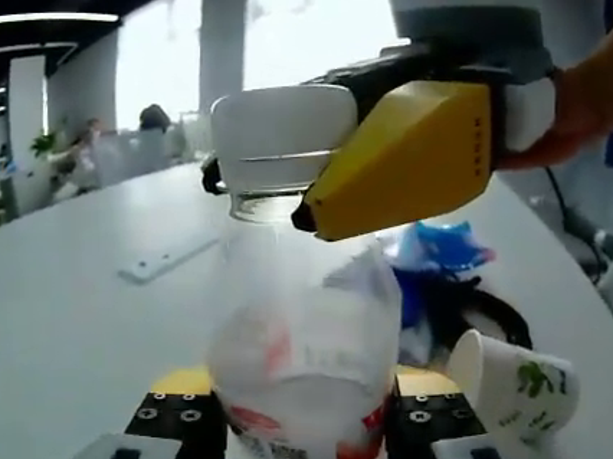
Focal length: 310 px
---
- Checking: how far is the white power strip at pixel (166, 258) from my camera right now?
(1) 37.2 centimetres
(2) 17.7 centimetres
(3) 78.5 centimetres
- 1
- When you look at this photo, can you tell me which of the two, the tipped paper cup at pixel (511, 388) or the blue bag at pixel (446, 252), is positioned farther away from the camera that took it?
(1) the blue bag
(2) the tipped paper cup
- 1
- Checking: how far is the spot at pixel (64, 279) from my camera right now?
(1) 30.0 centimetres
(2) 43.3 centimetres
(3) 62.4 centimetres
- 1
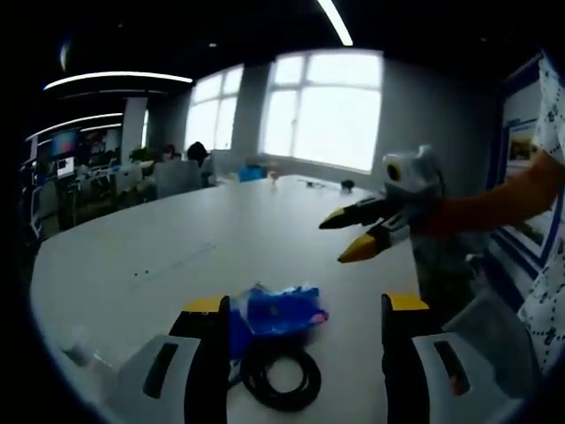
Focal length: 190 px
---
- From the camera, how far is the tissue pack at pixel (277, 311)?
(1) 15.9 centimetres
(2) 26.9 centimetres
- 2
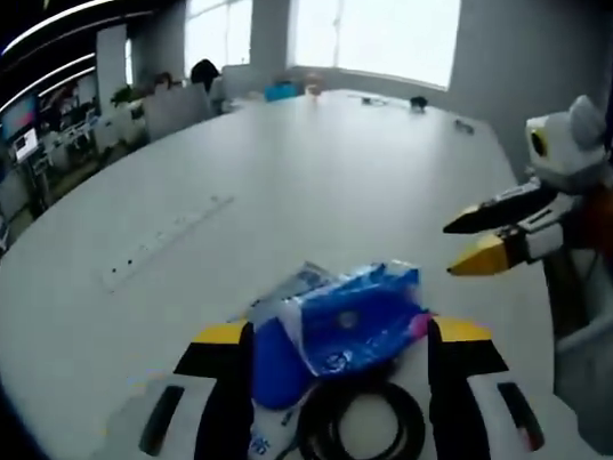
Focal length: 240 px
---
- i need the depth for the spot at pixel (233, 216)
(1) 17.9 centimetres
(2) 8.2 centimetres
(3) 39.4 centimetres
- 3
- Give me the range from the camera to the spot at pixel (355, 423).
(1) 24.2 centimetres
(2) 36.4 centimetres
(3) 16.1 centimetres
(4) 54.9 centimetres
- 3
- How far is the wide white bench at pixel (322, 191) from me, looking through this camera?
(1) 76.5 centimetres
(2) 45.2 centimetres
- 2
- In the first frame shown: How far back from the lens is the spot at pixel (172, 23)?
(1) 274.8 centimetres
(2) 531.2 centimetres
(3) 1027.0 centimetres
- 1
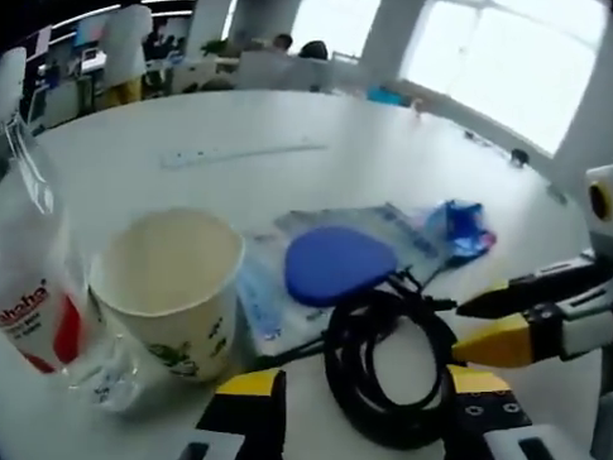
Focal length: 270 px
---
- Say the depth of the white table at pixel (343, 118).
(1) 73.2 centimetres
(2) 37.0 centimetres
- 1
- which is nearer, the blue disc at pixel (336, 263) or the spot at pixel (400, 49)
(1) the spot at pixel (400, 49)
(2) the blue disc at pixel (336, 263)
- 2
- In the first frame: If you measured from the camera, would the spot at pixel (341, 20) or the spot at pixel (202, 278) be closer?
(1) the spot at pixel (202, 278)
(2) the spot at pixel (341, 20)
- 1
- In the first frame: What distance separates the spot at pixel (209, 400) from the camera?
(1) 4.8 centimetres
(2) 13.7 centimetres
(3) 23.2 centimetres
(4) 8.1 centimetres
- 4
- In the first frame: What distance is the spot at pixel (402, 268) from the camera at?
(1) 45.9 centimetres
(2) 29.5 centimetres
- 2
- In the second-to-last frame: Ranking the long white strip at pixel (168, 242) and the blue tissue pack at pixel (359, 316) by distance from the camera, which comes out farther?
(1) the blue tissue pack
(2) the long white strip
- 2
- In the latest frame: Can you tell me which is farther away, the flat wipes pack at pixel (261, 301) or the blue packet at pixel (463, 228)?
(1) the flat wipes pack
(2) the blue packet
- 2
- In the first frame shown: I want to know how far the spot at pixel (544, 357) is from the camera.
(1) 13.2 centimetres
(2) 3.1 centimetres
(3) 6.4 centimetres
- 1
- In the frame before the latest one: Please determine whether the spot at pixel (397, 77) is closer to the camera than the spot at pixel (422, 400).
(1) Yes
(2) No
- 2
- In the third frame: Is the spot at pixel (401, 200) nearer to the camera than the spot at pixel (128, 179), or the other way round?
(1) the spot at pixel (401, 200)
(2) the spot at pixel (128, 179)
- 1
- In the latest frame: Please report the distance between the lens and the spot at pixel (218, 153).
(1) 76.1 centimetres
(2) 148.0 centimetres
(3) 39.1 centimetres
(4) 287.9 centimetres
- 3
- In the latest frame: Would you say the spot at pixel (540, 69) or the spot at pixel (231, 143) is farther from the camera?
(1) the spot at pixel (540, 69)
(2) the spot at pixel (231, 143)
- 1
